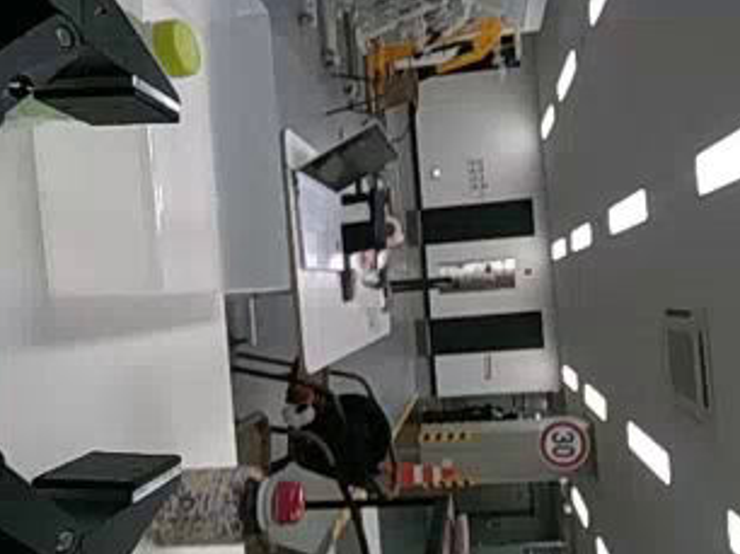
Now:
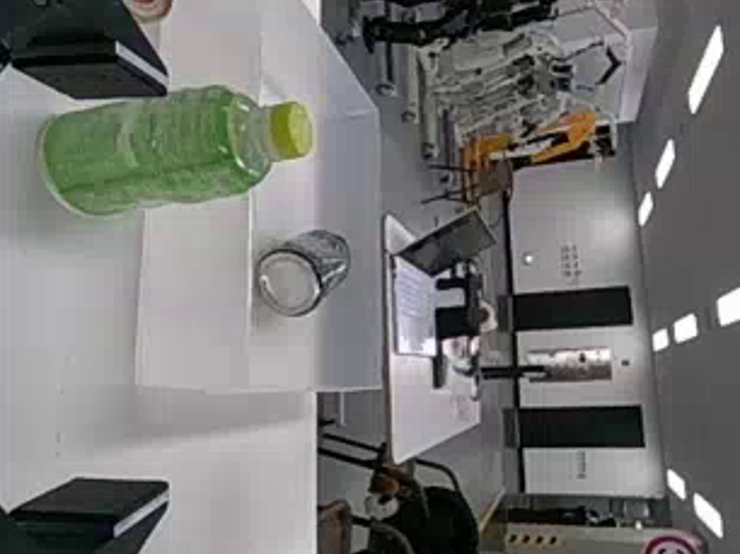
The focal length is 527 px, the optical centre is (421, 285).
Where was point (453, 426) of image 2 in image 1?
[363, 337]
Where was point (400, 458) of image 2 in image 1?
[313, 368]
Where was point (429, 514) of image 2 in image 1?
[344, 419]
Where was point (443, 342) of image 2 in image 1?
[351, 256]
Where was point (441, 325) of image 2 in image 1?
[347, 240]
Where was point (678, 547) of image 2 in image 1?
[569, 430]
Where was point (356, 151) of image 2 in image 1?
[248, 62]
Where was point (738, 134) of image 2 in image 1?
[633, 48]
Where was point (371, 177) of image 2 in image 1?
[265, 91]
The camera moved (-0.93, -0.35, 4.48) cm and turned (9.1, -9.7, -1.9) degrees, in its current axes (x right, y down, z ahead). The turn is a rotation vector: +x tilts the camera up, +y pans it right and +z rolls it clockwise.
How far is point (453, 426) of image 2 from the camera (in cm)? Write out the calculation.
Same point in image 1: (363, 337)
Lens distortion: small
With the camera's turn undone = (363, 337) rotated by (-9.1, 9.7, 1.9) degrees = (449, 423)
Parallax in x = 449 - 453 = -4 px, too small to triangulate
Depth by eye: about 176.6 cm
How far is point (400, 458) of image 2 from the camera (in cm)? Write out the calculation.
Same point in image 1: (313, 368)
Lens distortion: small
With the camera's turn undone = (313, 368) rotated by (-9.1, 9.7, 1.9) degrees = (397, 452)
Parallax in y = 452 - 458 = -6 px, too small to triangulate
Depth by eye: about 124.1 cm
